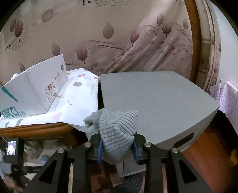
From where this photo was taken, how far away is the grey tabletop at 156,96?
I'd say 0.271 m.
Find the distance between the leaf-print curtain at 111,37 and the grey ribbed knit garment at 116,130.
roughly 0.445 m
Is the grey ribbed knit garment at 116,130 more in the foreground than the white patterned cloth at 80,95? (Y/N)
Y
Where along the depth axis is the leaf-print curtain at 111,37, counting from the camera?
Approximately 0.365 m.
